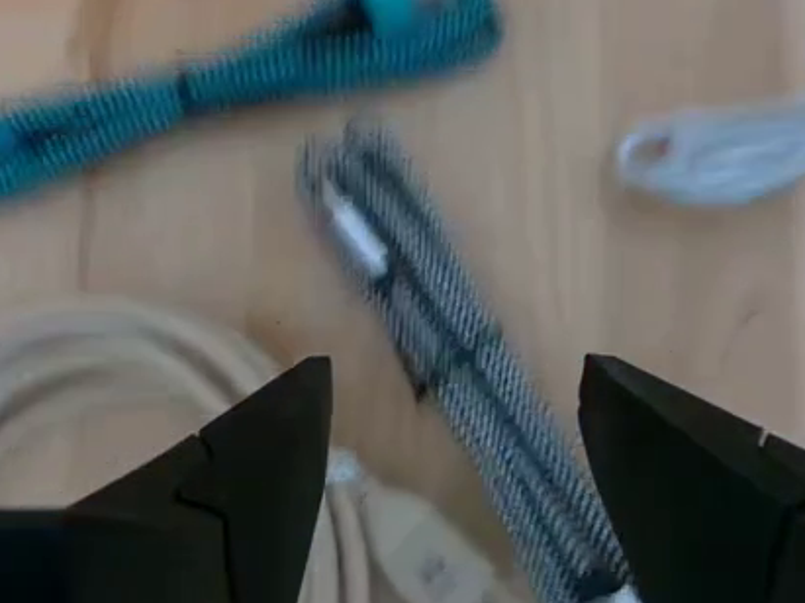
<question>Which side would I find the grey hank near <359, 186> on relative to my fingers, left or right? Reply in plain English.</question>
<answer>The grey hank near <359, 186> is positioned to the gripper's left.</answer>
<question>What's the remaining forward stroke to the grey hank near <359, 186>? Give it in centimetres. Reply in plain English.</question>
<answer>Counting only the direction the gripper points, the grey hank near <359, 186> is ahead of the jaw tips by 6.3 cm.</answer>
